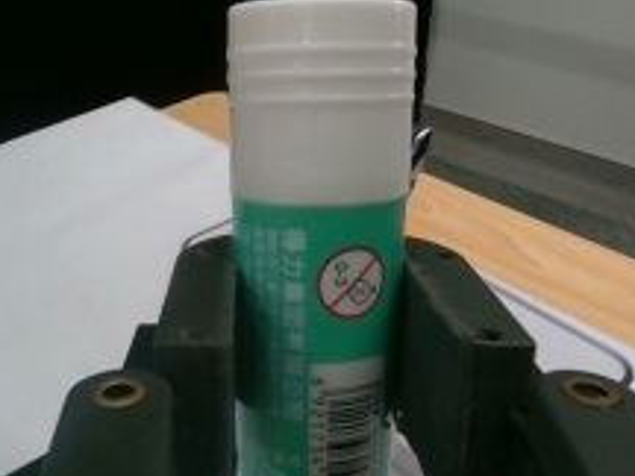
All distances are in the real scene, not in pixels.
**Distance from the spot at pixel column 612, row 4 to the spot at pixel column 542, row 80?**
About 23.9 cm.

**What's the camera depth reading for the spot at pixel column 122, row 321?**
About 32.8 cm from the camera.

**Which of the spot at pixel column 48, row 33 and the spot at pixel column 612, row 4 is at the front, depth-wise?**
Closer: the spot at pixel column 48, row 33

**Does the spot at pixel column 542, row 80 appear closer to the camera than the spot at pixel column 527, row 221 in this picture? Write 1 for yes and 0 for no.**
0

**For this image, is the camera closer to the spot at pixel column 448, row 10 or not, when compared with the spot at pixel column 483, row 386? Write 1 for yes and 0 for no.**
0

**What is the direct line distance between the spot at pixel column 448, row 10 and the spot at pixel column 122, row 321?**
Around 163.7 cm.

